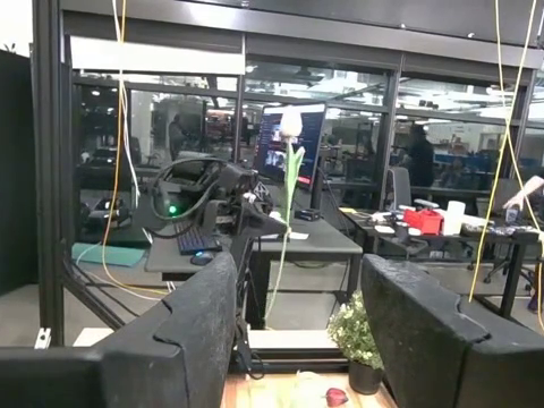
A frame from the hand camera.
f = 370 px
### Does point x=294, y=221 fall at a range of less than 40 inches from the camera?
No

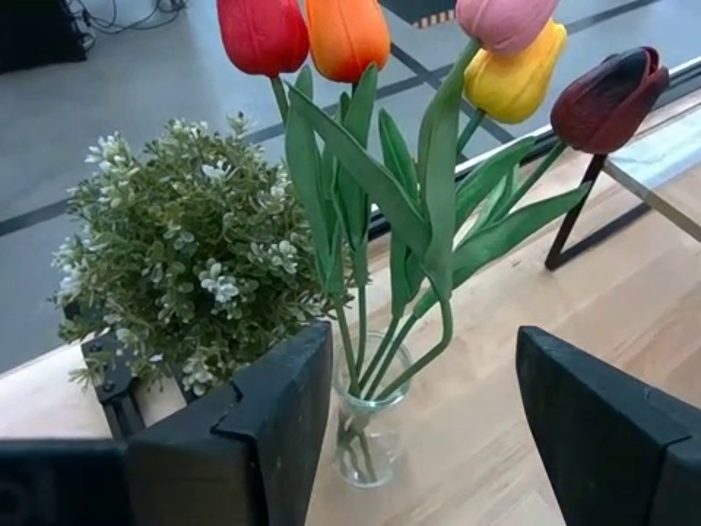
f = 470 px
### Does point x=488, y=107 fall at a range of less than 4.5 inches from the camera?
No

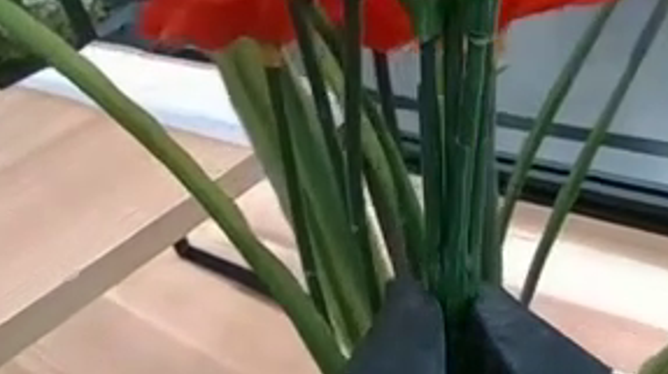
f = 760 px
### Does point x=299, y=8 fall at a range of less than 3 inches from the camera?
No

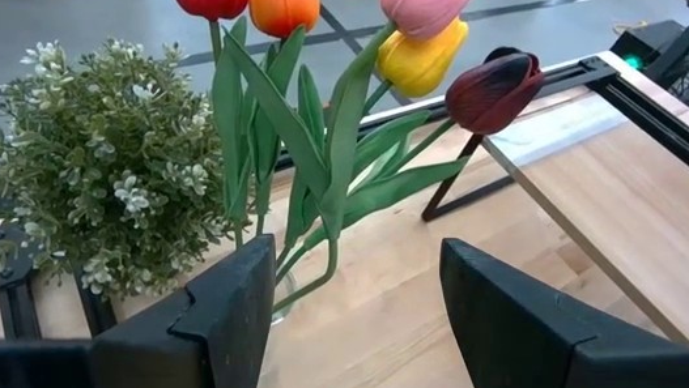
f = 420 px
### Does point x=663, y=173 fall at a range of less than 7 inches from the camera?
No

